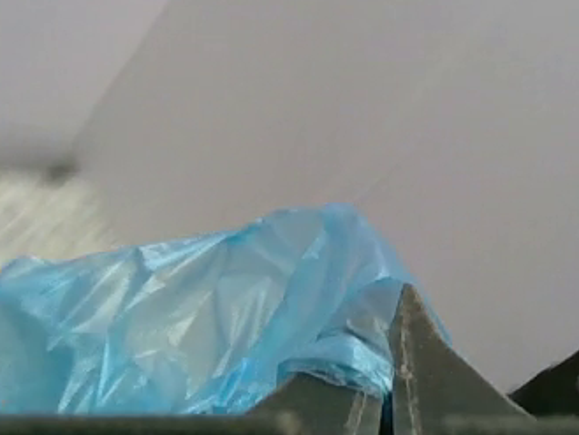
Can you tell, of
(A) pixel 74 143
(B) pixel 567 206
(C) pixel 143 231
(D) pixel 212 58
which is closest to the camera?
(B) pixel 567 206

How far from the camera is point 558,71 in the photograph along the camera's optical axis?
0.67m

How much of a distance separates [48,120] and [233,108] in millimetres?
298

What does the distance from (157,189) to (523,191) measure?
538 millimetres

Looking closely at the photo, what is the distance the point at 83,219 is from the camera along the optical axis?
104.3cm

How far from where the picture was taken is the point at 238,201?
0.93 m

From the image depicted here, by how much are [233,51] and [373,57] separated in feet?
0.72

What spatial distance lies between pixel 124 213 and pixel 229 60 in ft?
0.94

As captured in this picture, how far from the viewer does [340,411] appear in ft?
0.27

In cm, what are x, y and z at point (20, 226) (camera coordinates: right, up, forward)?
(-34.5, -1.1, 95.8)

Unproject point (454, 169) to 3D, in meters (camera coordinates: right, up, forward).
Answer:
(0.181, 0.052, 0.742)

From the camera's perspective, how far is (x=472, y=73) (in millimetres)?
731

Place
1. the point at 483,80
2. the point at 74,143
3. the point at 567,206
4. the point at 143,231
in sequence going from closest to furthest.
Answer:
the point at 567,206
the point at 483,80
the point at 143,231
the point at 74,143

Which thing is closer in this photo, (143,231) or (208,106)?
(208,106)

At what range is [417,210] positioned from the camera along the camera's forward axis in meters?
0.77

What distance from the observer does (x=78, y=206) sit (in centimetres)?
105.4

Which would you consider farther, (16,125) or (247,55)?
(16,125)

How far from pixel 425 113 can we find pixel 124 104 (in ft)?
1.64

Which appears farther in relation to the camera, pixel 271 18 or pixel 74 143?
pixel 74 143

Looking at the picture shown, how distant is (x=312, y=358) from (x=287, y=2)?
0.84m

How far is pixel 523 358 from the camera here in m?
0.69

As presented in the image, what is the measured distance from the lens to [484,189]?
72.0 cm

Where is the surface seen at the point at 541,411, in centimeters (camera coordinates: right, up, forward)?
(17.8, -13.8, 47.0)
